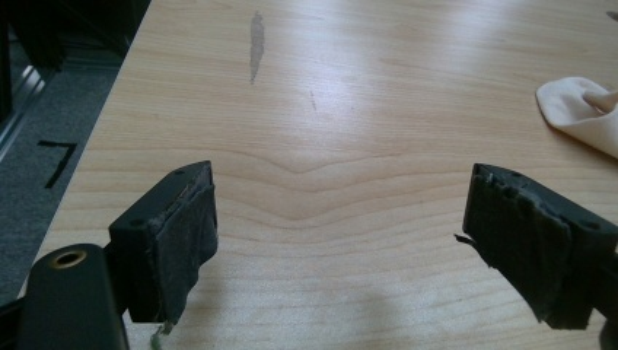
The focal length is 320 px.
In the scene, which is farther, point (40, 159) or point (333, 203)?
point (40, 159)

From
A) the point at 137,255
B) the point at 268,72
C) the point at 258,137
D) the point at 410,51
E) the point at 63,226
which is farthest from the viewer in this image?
the point at 410,51

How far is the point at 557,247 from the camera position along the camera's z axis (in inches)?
2.60

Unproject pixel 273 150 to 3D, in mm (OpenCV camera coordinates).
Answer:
(-16, -11, 147)

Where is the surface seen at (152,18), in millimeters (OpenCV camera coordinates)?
(-100, -100, 201)

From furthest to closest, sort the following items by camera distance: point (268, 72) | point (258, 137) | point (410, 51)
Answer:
point (410, 51) → point (268, 72) → point (258, 137)

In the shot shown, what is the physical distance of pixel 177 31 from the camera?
196 millimetres

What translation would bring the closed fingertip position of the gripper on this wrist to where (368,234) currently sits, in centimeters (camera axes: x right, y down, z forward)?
(1.4, 1.7, 1.5)

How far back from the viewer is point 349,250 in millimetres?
121

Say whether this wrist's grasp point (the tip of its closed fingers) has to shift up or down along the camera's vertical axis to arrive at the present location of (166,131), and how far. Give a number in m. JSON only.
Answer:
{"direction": "up", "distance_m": 0.026}

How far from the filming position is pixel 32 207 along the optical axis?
0.753m

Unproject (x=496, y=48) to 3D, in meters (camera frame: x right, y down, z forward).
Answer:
(0.165, -0.110, 0.273)

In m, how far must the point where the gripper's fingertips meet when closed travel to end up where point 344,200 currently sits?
0.025

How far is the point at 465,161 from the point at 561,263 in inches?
4.37

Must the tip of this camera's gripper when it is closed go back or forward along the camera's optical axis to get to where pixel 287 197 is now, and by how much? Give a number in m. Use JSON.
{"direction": "forward", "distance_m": 0.019}

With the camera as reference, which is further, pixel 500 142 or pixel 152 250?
pixel 500 142

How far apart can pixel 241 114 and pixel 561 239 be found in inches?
5.29

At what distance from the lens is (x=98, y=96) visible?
3.328ft

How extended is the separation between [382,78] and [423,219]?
0.354 ft

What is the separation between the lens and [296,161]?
0.145 m

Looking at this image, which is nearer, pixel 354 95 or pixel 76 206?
pixel 76 206

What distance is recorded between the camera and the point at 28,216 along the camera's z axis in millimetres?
738

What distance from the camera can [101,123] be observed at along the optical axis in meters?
0.139

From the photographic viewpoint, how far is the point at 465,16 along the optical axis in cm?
31.0

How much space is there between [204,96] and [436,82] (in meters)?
0.154

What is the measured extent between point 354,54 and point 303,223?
14.4 cm

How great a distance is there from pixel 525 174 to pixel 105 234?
0.201 m
